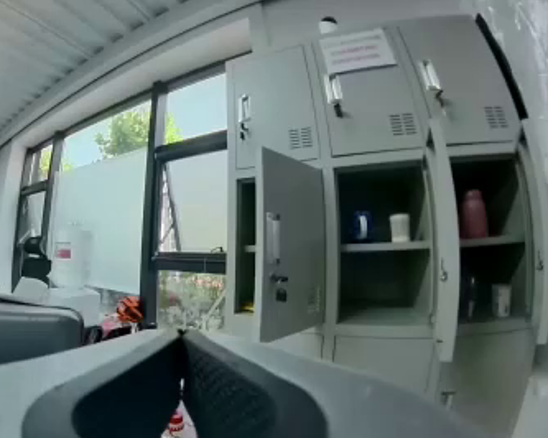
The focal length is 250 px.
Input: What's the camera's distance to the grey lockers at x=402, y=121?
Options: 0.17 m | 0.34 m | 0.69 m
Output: 0.69 m
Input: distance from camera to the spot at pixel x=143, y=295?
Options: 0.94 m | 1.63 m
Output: 1.63 m
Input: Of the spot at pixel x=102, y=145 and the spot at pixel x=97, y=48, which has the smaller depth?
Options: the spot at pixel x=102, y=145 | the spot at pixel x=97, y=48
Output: the spot at pixel x=97, y=48
